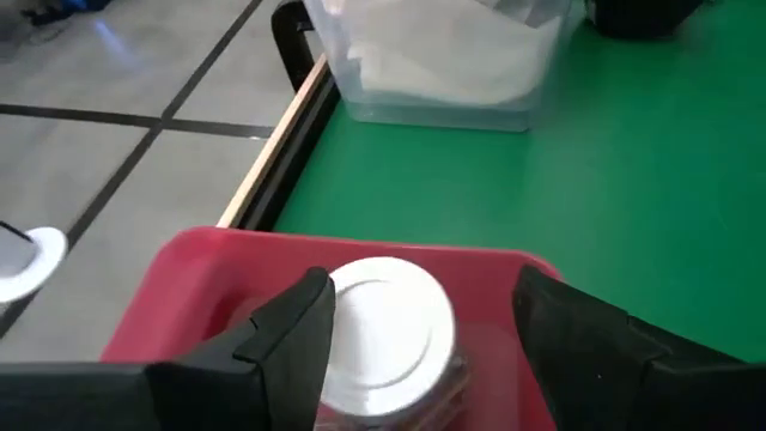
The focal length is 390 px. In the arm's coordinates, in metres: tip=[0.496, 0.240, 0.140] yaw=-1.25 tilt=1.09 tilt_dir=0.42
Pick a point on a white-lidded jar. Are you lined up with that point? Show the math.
White-lidded jar: at (389, 322)
Spot straight below the gripper: (422, 286)
Gap right in the image ≈ -0.009 m
Gap up in the image ≈ -0.012 m
Image right, in the arm's axes = (cos(yaw), sin(yaw)) = (cos(-1.25), sin(-1.25)) = (0.315, -0.949)
Image up, in the arm's axes = (-sin(yaw), cos(yaw)) = (0.949, 0.315)
Move = gap right × image right + gap up × image up = -0.009 × (0.315, -0.949) + (-0.012) × (0.949, 0.315) = (-0.014, 0.005) m
New position = tip + move = (0.496, 0.240) + (-0.014, 0.005) = (0.482, 0.245) m
Distance to move = √((-0.014)² + 0.005²) = 0.015 m
Lined up (within 0.02 m)? 0.015 < 0.02, so yes
